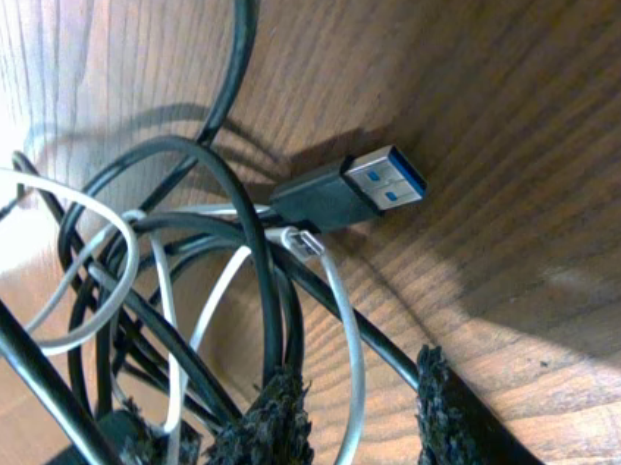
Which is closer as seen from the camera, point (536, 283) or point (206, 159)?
point (536, 283)

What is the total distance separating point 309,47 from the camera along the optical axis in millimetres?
102

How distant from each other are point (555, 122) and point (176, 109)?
4.51 inches

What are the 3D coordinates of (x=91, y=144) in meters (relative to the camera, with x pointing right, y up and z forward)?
(-0.096, 0.039, 0.217)

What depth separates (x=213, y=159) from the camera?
12.6cm

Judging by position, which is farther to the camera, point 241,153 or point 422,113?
point 241,153

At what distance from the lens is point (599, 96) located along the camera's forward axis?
0.217ft

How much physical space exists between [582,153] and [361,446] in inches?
5.28

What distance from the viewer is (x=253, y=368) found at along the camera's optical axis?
0.20m

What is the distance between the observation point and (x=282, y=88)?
113 millimetres

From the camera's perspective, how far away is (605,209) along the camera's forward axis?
7.2 cm

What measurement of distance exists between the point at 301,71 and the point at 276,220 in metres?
0.04

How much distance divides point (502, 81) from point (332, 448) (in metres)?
0.16

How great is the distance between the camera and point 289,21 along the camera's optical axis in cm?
10.3

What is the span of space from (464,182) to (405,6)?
0.109ft

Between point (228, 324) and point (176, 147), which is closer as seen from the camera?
point (176, 147)

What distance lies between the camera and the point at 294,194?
0.11m

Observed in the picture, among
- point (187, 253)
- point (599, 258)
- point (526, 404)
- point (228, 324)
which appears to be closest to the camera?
point (599, 258)

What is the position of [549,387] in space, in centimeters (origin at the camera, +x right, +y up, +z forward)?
(5.1, -3.3, 9.6)

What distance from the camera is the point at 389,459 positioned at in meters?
0.16

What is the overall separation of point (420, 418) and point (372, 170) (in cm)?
4.7

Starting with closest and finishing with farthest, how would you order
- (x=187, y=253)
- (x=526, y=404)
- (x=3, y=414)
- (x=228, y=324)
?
(x=526, y=404) → (x=187, y=253) → (x=228, y=324) → (x=3, y=414)

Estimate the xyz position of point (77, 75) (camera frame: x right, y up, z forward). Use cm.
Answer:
(-9.2, 6.2, 19.4)
